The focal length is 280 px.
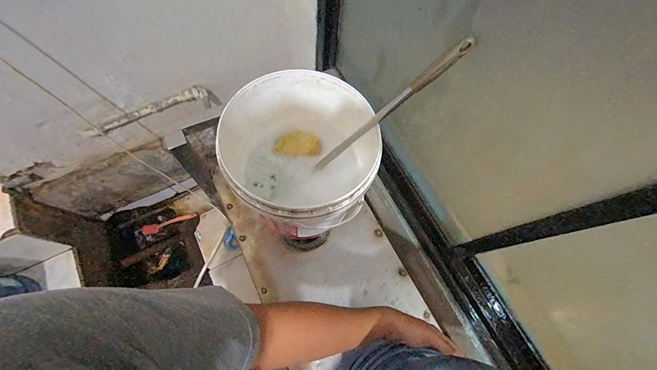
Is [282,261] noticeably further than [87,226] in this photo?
No

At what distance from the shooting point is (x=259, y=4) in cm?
95.9

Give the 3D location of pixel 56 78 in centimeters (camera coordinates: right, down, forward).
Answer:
(-72.5, -28.5, 74.0)

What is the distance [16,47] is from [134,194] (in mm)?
755

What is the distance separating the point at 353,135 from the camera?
568 mm

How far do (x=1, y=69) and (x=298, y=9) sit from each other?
2.821 ft

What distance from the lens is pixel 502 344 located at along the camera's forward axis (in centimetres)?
64.0

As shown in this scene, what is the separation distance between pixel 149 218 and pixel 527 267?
1.675 metres

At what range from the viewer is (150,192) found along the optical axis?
1322mm

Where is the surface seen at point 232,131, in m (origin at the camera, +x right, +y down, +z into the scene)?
(-0.215, -0.118, 0.619)

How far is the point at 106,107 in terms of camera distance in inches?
34.78

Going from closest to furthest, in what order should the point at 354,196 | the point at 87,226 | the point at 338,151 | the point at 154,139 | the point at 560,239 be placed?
the point at 354,196, the point at 338,151, the point at 560,239, the point at 154,139, the point at 87,226

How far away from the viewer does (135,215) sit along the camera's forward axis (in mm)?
1401

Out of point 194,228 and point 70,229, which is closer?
point 70,229

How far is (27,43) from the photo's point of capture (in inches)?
25.09

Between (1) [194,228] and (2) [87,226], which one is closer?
(2) [87,226]

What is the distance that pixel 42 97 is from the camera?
74.6cm

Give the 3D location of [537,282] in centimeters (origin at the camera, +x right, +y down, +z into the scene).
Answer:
(62.7, 29.4, 83.5)

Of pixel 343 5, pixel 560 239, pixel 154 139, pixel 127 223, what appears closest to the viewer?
pixel 343 5

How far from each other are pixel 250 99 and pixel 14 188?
0.971 meters

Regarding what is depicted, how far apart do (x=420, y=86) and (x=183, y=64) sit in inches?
32.67

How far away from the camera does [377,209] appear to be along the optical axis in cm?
95.6

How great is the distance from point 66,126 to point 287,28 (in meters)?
0.821
